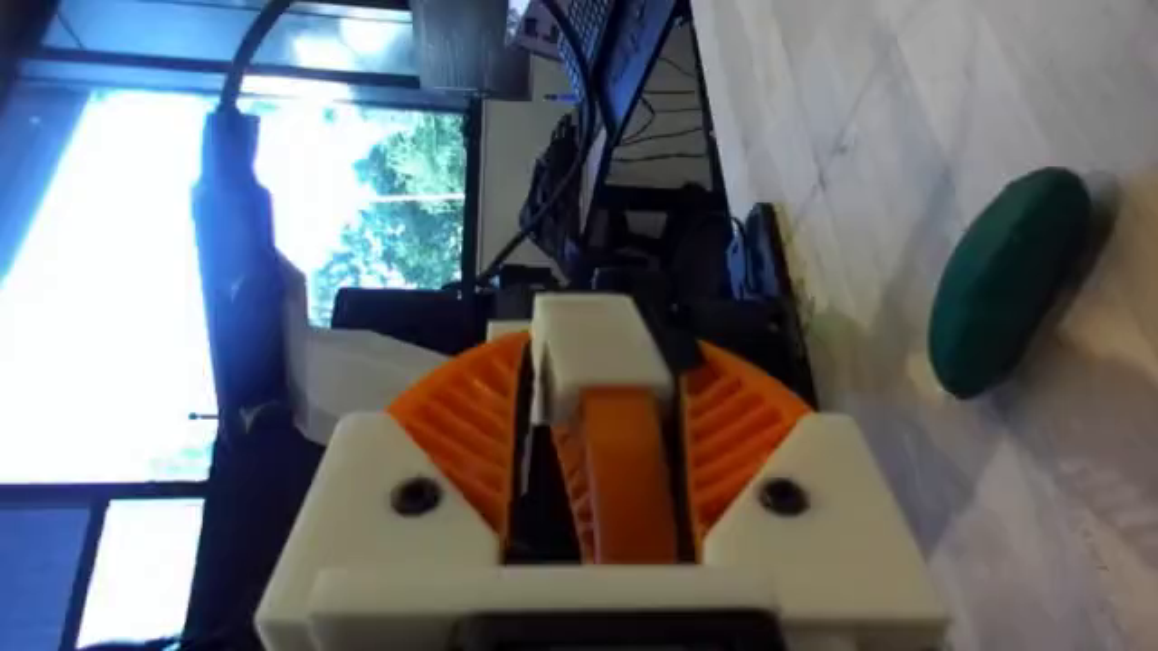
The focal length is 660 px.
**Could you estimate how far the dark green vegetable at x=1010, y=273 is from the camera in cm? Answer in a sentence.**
Its depth is about 21.8 centimetres.

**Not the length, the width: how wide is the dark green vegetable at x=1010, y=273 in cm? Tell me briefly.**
The dark green vegetable at x=1010, y=273: about 3.7 centimetres.

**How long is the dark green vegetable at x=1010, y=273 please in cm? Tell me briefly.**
8.2 centimetres or so.

